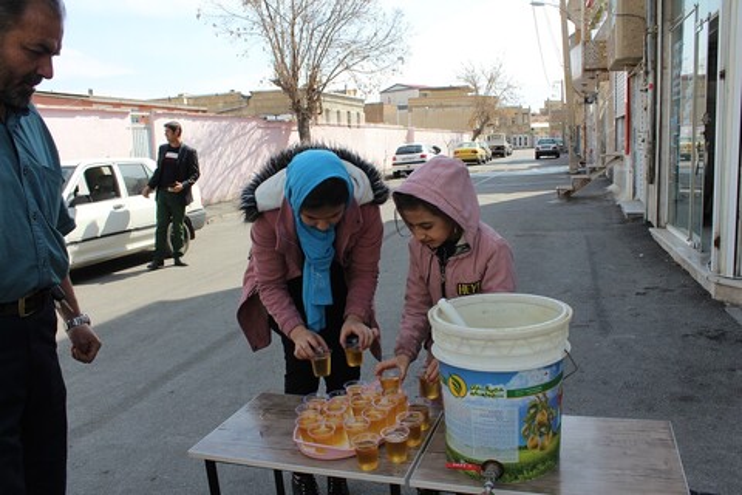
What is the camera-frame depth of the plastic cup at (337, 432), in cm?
225.8
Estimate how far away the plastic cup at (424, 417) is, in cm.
242.3
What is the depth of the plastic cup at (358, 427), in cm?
222.9
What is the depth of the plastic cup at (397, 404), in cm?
236.7
